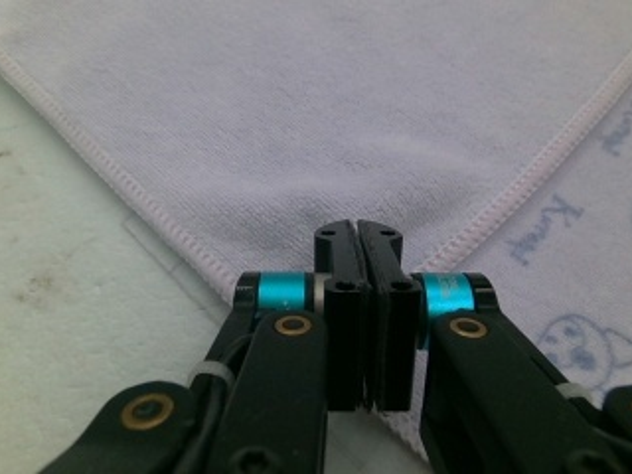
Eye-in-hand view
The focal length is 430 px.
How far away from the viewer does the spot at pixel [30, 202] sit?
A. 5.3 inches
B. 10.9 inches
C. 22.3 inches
A.
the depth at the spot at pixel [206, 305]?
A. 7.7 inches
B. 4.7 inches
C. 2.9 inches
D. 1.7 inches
B.
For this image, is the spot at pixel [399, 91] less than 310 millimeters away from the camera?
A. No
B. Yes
B.
